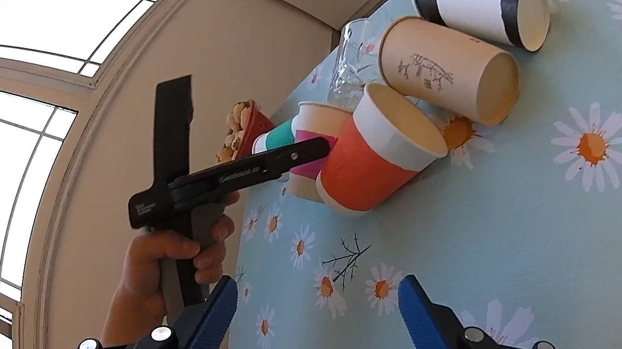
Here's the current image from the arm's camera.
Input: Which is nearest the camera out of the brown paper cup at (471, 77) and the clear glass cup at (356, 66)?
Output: the brown paper cup
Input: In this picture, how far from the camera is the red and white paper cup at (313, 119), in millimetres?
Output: 241 millimeters
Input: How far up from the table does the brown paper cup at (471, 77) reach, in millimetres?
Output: 65 millimeters
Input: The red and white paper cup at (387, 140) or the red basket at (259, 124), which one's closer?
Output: the red and white paper cup
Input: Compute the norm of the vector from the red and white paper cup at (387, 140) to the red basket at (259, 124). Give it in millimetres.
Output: 369 millimeters
